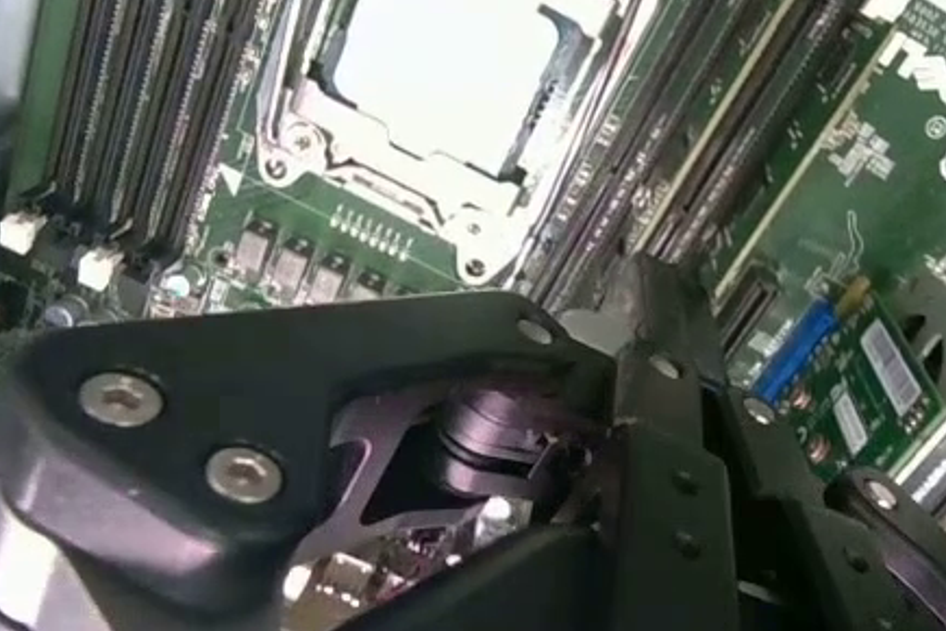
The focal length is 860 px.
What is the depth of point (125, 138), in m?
0.213
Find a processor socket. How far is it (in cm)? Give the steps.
Position in the image: (464, 18)
Edges: (280, 11), (607, 104)
Apparent span = √((607 − 280)² + (104 − 11)²) = 340 px
Real span ≈ 7.8 cm
Distance from the camera = focal length × real span ÷ apparent span = 860 × 7.8 ÷ 340 = 19.7 cm
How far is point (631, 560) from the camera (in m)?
0.078
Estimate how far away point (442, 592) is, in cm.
7.4
